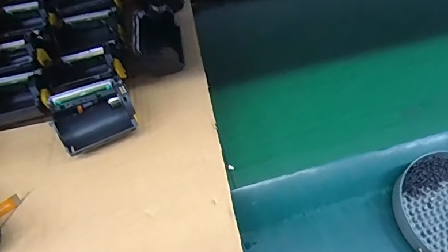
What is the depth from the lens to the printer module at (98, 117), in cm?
32.8
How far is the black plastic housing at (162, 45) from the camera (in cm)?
38.0
